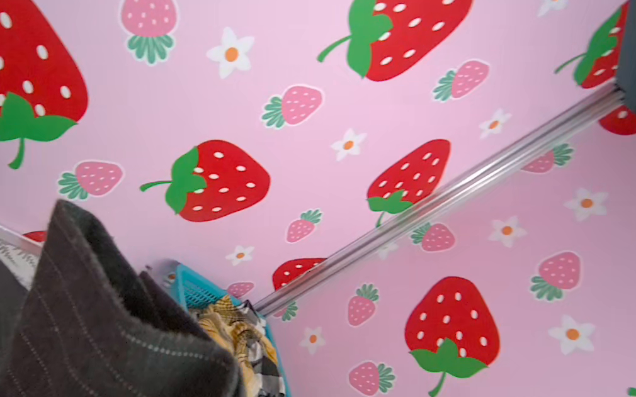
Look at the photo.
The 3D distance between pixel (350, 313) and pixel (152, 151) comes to 22 inches.
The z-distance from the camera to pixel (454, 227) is 37 inches.
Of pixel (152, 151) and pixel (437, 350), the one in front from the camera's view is pixel (152, 151).
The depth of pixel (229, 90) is 24 inches.
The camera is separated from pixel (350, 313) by 37 inches.
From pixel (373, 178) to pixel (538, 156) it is 14 inches.
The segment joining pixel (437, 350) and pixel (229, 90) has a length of 24 inches.
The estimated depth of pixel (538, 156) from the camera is 37 inches.
